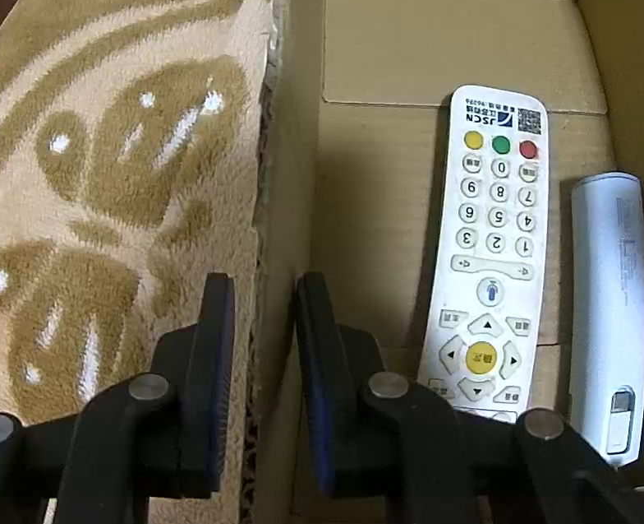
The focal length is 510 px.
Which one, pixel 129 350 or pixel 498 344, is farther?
pixel 129 350

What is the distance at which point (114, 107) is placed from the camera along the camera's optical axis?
22.9cm

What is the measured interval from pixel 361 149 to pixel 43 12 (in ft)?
0.729

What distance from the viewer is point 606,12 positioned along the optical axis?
0.615 feet

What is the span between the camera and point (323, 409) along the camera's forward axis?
0.082m

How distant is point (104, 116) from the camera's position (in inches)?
8.99

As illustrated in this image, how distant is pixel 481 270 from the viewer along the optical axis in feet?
0.575

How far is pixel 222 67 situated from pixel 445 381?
0.566 feet

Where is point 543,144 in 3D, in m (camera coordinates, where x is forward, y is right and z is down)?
(0.182, 0.088, -0.042)

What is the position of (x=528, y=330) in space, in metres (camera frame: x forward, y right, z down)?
(0.171, 0.074, 0.027)

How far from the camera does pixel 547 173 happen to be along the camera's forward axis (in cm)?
18.1

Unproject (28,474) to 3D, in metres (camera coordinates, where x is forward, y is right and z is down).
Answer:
(0.066, -0.044, 0.036)

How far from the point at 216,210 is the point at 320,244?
0.157 feet

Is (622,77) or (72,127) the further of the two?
(72,127)

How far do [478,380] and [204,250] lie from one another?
118 mm

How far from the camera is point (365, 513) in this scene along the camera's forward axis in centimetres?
17.4

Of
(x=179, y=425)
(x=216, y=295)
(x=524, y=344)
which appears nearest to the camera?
(x=179, y=425)

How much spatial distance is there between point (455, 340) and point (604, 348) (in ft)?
0.184

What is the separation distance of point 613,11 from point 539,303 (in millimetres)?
134

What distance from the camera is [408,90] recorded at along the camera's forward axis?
0.668 ft

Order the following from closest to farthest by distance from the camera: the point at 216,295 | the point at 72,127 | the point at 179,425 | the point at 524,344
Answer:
the point at 179,425 → the point at 216,295 → the point at 524,344 → the point at 72,127

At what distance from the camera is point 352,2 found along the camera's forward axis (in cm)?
21.3

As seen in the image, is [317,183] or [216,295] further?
[317,183]
